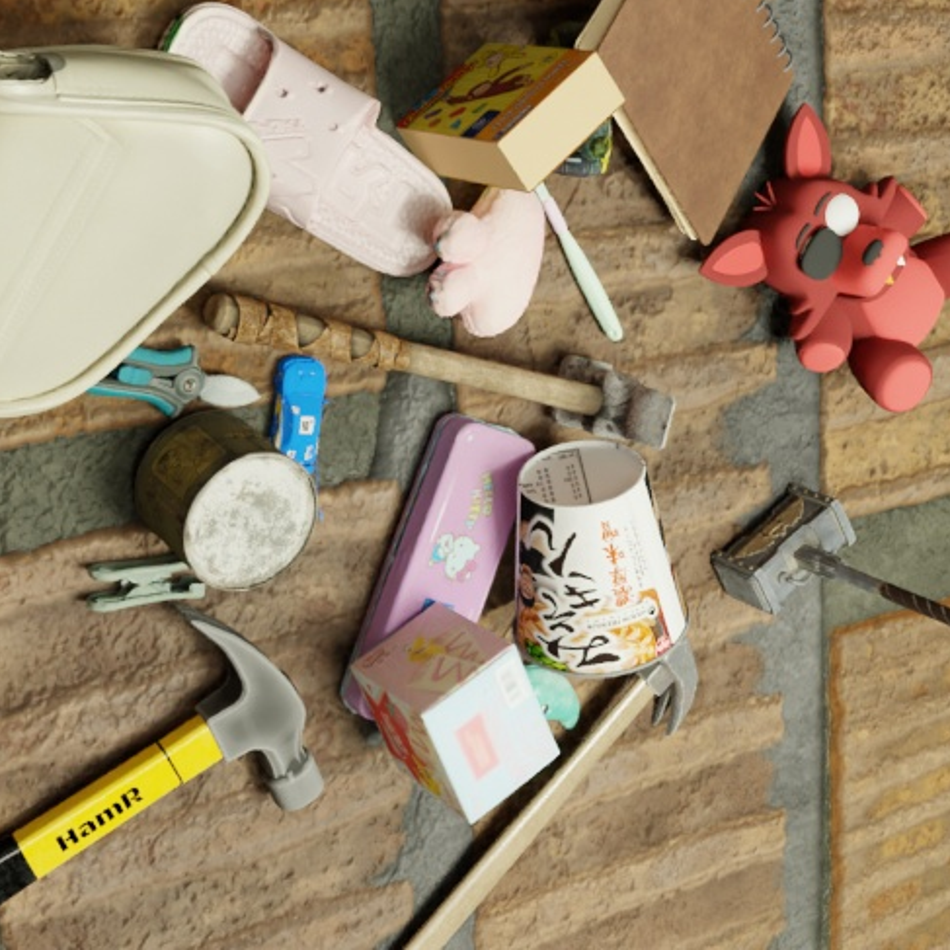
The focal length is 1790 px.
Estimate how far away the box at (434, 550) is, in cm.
121.7
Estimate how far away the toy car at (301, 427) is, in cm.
113.3
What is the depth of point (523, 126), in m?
1.119
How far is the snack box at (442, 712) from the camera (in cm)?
116.0
